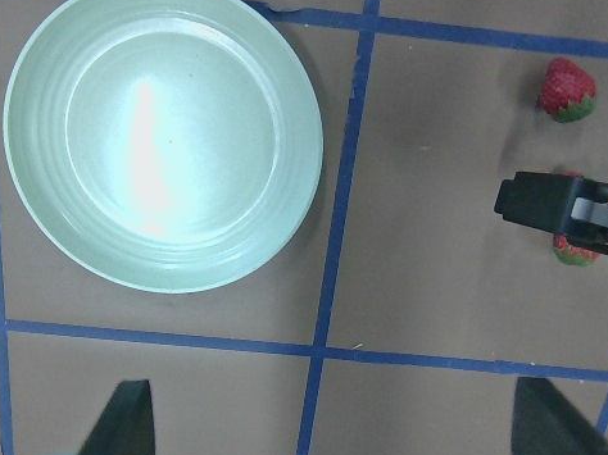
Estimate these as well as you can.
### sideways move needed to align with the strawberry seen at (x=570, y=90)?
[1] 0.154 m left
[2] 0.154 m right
2

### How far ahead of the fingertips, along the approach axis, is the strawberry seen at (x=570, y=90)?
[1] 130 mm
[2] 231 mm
2

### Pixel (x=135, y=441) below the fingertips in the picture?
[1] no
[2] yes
2

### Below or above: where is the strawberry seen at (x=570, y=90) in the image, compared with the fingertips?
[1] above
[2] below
1

